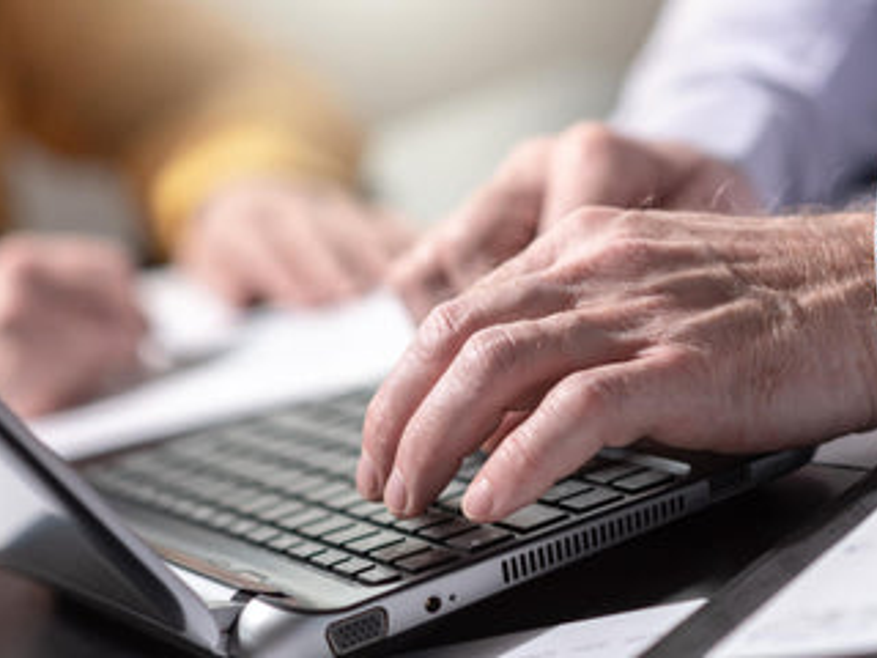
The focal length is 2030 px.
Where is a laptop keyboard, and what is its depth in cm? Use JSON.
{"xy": [327, 505], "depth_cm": 56.4}
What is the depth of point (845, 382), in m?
0.536
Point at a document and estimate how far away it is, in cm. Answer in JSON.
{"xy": [234, 366], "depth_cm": 89.2}
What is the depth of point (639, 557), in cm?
52.8
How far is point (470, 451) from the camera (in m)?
0.527
